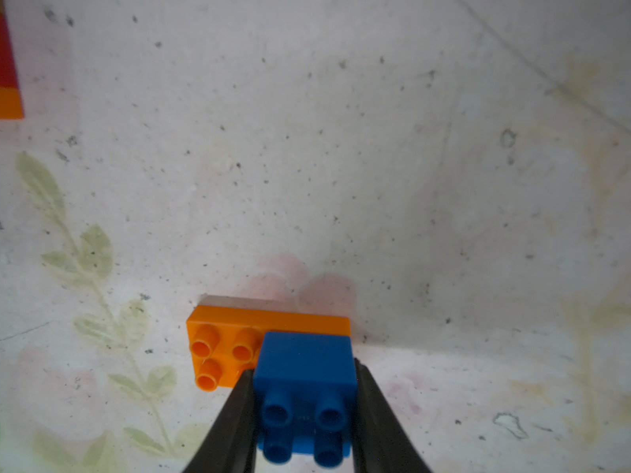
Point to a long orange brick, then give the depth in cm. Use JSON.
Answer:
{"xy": [224, 348], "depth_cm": 10.2}

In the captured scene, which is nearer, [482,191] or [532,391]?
[482,191]

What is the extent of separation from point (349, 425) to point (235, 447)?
0.037 meters

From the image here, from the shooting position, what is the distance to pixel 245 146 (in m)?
0.086

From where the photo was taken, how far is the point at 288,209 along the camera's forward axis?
0.093 m

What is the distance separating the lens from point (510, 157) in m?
0.083

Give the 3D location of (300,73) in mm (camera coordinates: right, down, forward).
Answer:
(-5, -45, 77)

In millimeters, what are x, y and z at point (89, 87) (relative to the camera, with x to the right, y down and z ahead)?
(-74, -45, 81)

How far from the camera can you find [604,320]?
101mm

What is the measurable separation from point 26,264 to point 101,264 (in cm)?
3.6

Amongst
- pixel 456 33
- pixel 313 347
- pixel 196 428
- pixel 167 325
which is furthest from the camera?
pixel 196 428

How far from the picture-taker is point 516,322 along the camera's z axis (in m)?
0.103

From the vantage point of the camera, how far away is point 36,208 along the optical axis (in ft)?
0.321

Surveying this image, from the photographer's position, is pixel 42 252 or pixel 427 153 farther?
pixel 42 252

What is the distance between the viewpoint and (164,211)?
3.76 inches

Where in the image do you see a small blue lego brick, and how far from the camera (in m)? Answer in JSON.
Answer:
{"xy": [306, 368], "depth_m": 0.085}

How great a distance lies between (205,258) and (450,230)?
89mm

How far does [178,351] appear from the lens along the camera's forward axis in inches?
4.70

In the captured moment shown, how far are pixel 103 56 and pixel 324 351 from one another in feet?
0.373
